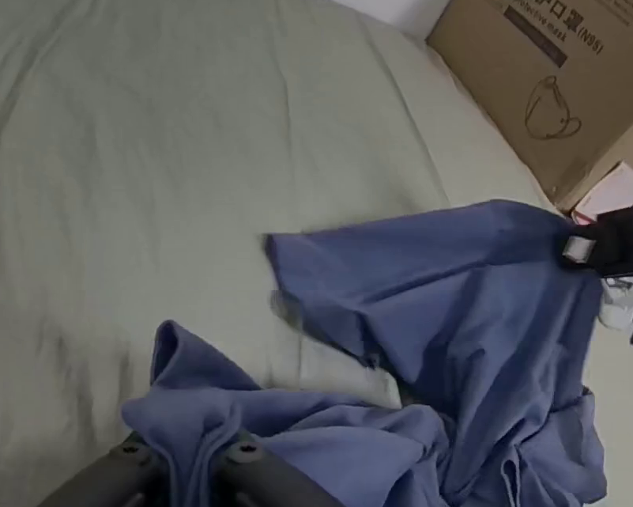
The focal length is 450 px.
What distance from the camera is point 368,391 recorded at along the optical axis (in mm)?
318

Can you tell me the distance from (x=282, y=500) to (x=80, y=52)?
0.466 m

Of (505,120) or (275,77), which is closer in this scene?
(275,77)

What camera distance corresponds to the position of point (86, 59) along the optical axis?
1.268ft

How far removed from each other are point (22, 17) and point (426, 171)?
1.740 ft

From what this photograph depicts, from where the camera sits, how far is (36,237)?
249 mm

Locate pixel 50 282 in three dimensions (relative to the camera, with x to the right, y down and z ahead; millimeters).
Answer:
(-159, 19, 238)

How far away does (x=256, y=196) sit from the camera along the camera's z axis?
0.379m

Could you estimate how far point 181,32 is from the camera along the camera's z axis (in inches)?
20.08

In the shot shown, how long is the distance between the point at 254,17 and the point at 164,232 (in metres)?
0.498

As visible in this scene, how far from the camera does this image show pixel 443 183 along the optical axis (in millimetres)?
586

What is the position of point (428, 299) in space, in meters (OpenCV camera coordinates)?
(0.084, 0.033, 0.331)

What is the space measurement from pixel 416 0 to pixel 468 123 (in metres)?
0.452

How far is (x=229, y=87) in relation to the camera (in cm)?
47.5

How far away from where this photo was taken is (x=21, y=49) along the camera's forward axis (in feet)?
1.144

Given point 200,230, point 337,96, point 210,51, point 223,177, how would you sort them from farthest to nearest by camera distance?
point 337,96
point 210,51
point 223,177
point 200,230

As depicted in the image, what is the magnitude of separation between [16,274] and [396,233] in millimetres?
270

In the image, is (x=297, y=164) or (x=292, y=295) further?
(x=297, y=164)

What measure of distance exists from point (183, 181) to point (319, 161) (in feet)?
0.539

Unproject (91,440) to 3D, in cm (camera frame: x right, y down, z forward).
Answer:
(-11.2, 10.1, 20.1)

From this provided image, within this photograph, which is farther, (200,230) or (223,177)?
(223,177)

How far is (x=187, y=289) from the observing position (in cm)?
28.9

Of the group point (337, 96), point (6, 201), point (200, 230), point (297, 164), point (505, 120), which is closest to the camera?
point (6, 201)
